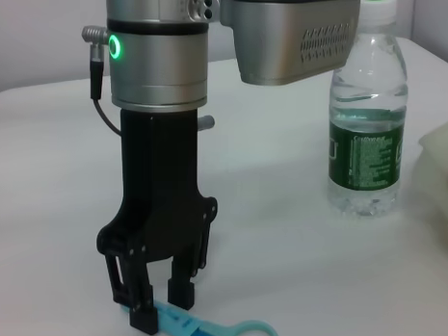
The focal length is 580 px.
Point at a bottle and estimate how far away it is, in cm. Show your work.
Position in the image: (366, 118)
Endpoints: (329, 101), (405, 106)
Span in pixels = sqrt((405 - 329)**2 + (106 - 101)**2) = 76 px
Physical span ~ 5.9 cm
Distance from the camera = focal length * physical span / span in pixels = 580 * 5.9 / 76 = 45.0 cm
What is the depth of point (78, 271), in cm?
46.0
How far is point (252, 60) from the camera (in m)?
0.329
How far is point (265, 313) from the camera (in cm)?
41.0
